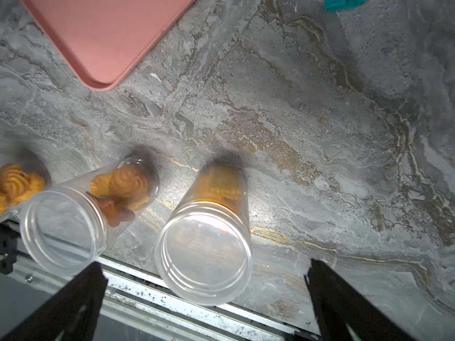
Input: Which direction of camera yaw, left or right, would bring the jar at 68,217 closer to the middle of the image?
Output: left
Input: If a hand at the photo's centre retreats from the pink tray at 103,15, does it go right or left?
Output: right
